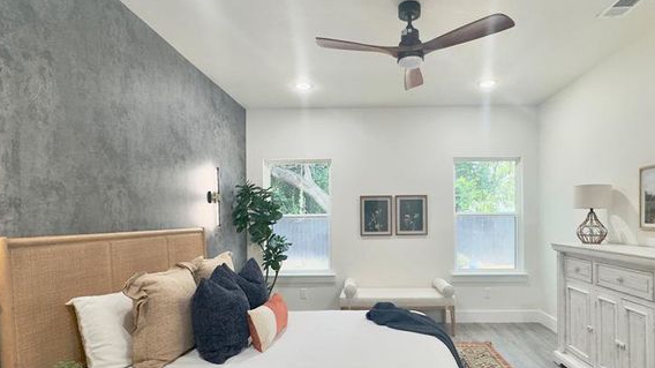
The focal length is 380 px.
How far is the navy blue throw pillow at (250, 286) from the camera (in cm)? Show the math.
Opposite edges: (243, 264), (263, 304)
Physical size ≈ 32.4 cm
Apparent size = √((263 − 243)² + (304 − 264)²) = 45 px
Distance from the camera = focal length × physical size ÷ apparent size = 380 × 32.4 ÷ 45 = 273.6 cm
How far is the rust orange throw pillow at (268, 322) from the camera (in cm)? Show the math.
Opposite edges: (279, 293), (258, 351)
Physical size ≈ 36.3 cm
Apparent size = √((279 − 258)² + (351 − 293)²) = 62 px
Distance from the camera = focal length × physical size ÷ apparent size = 380 × 36.3 ÷ 62 = 222.5 cm
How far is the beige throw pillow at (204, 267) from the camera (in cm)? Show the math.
Opposite edges: (178, 267), (230, 251)
Physical size ≈ 36.0 cm
Apparent size = √((230 − 178)² + (267 − 251)²) = 54 px
Distance from the camera = focal length × physical size ÷ apparent size = 380 × 36.0 ÷ 54 = 253.3 cm
